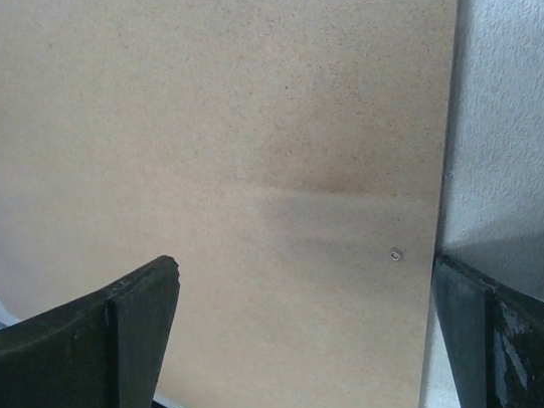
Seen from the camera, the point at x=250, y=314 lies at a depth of 22 cm.
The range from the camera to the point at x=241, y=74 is 15 cm.
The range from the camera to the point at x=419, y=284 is 15 cm.
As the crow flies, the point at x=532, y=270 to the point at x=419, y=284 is 4 cm.
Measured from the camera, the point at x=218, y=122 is 17 cm away.
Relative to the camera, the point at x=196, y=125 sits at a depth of 17 cm.
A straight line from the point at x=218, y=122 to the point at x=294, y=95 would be 4 cm long.
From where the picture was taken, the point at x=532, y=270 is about 12 cm away.
